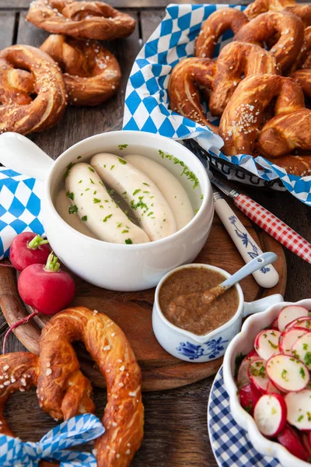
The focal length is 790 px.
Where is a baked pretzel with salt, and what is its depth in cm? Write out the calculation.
Location: (215, 79)
Endpoints: (169, 104), (266, 50)
Apparent size = sqrt((266 - 169)**2 + (104 - 50)**2) = 111 px
Real size ~ 13.2 cm
Depth = focal length * real size / apparent size = 790 * 13.2 / 111 = 93.9 cm
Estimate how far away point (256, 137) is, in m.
0.893
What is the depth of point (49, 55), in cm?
102.3
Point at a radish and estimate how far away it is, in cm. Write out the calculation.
Location: (270, 414)
Endpoints: (269, 437), (271, 394)
Apparent size = sqrt((271 - 269)**2 + (437 - 394)**2) = 43 px
Real size ~ 3.4 cm
Depth = focal length * real size / apparent size = 790 * 3.4 / 43 = 62.5 cm
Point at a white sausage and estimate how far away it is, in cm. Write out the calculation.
Location: (137, 194)
Endpoints: (100, 153), (172, 233)
Apparent size = sqrt((172 - 100)**2 + (233 - 153)**2) = 108 px
Real size ~ 10.5 cm
Depth = focal length * real size / apparent size = 790 * 10.5 / 108 = 76.8 cm
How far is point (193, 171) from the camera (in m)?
0.794
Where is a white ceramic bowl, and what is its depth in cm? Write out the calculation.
Location: (210, 339)
Endpoints: (158, 341), (281, 299)
Apparent size = sqrt((281 - 158)**2 + (341 - 299)**2) = 130 px
Real size ~ 11.6 cm
Depth = focal length * real size / apparent size = 790 * 11.6 / 130 = 70.5 cm
